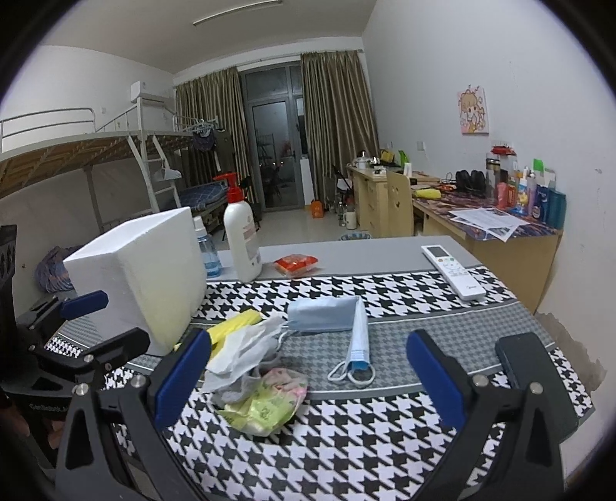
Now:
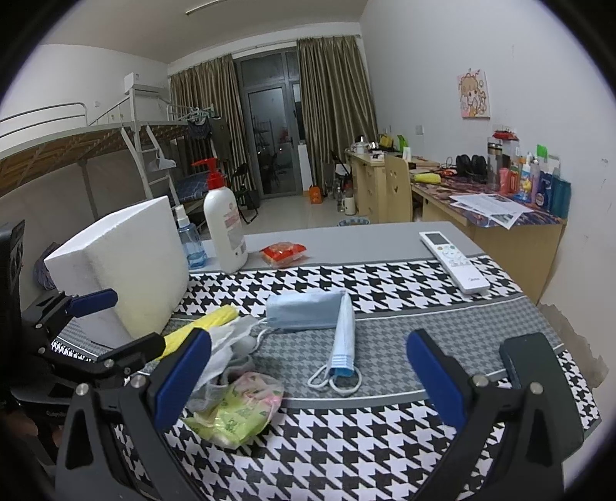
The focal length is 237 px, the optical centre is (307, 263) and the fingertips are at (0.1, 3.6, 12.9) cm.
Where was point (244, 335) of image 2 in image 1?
[274, 334]
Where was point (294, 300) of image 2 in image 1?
[313, 305]
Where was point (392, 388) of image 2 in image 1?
[402, 380]
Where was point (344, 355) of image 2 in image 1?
[361, 350]
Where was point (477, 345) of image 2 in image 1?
[475, 344]
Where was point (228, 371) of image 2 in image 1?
[260, 365]
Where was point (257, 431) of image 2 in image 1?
[285, 419]
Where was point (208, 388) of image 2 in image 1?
[245, 379]
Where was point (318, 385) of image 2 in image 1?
[337, 379]
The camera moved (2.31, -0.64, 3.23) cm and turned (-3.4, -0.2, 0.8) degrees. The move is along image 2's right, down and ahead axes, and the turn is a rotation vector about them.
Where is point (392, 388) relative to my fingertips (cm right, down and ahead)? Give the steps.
Match in image 1: (402, 380)
Lens distortion: large, but it mostly cancels out here
With the camera's turn undone = (402, 380) rotated by (3.4, 0.2, -0.8) degrees = (402, 362)
Disparity in y = 362 - 388 = -26 px
Pixels from centre = 362 - 263 = 99 px
Depth = (focal length * move down - pixels from centre * move ahead) / disparity = (237 * (-0.64) - 99 * 3.23) / (-26) = (-151.68 - 319.77) / (-26) = -471.45 / (-26) = 18.1 cm
Right of the camera: about 7.7 cm
Down from the camera: about 11.2 cm
From the fingertips = (right, down, depth) - fingertips = (7.7, 11.2, 18.1) - (0.1, 3.6, 12.9) = (7.6, 7.6, 5.2) cm
Would closing now pinch that exact spot? no
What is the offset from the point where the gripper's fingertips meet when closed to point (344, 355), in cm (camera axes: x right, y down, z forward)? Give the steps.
Match in image 1: (361, 350)
Lens distortion: small
With the camera's turn undone = (361, 350) rotated by (3.4, 0.2, -0.8) degrees = (362, 334)
Disparity in y = 334 - 355 = -21 px
Pixels from centre = 334 - 263 = 71 px
Depth = (focal length * move down - pixels from centre * move ahead) / disparity = (237 * (-0.64) - 71 * 3.23) / (-21) = (-151.68 - 229.33) / (-21) = -381.01 / (-21) = 18.1 cm
Right of the camera: about 3.0 cm
Down from the camera: about 7.5 cm
From the fingertips = (right, down, depth) - fingertips = (3.0, 7.5, 18.1) - (0.1, 3.6, 12.9) = (2.9, 3.9, 5.2) cm
Would closing now pinch that exact spot? no
